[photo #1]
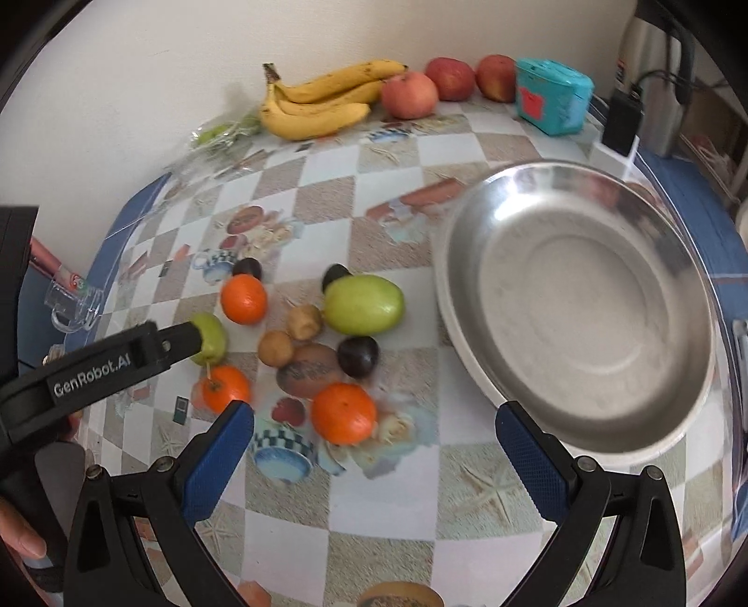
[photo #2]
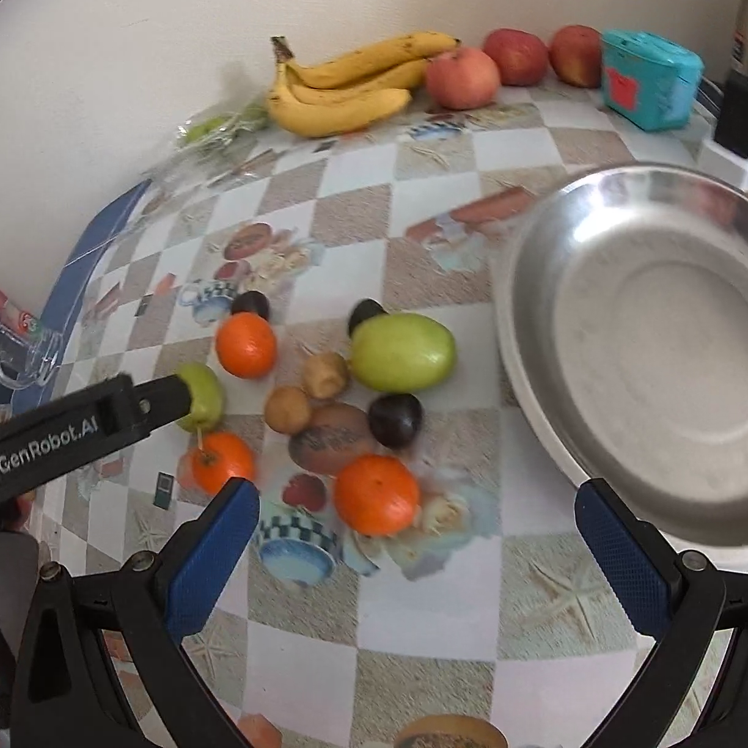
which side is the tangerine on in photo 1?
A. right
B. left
B. left
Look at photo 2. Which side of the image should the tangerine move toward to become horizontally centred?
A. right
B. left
A. right
